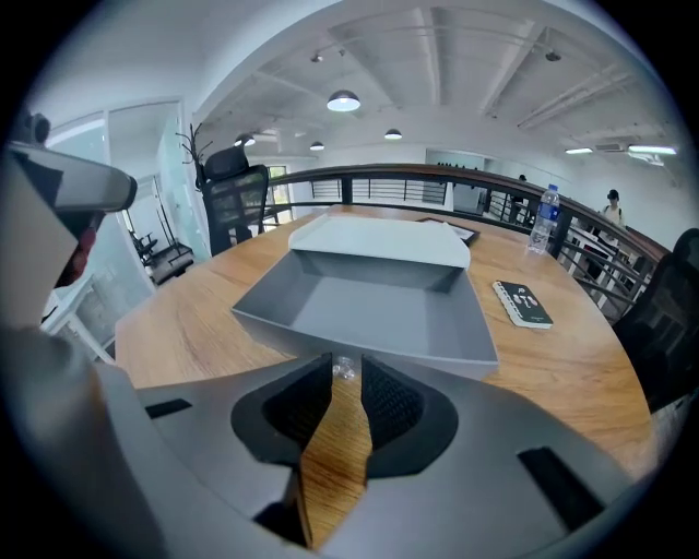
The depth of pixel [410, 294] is 8.9 inches.
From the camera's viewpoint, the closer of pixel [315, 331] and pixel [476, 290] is pixel [315, 331].
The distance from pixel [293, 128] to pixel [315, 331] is 239.8 inches.
